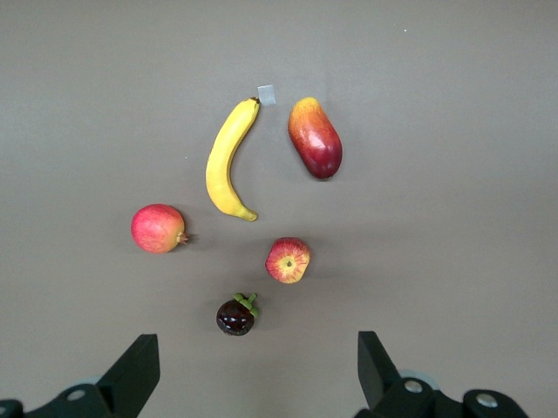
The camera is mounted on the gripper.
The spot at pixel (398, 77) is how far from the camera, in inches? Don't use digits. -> Twenty inches.
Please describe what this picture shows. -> The picture shows a banana, a mango, a pomegranate, an apple and a mangosteen spread out on a plain grey surface, with two black gripper fingers at the bottom edge.
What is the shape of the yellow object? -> It is long and curved, with narrow ends.
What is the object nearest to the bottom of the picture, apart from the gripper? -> A dark purple mangosteen
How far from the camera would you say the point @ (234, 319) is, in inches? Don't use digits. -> Twenty-one inches.
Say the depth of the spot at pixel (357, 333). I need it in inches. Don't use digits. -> Twenty-three inches.
